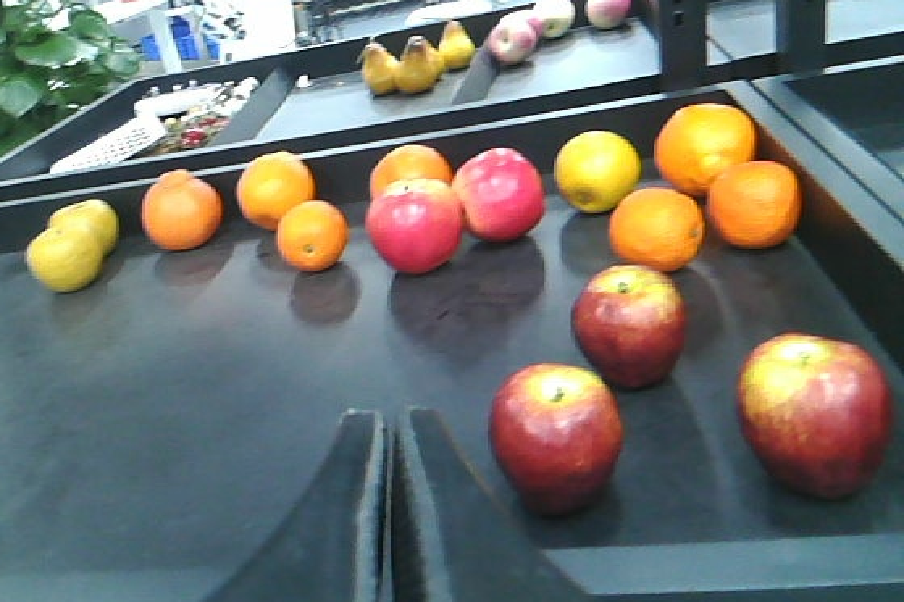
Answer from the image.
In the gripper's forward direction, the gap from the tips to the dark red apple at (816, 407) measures 24.7 centimetres.
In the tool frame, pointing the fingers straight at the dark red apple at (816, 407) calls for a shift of 21.9 centimetres right and 13.8 centimetres down.
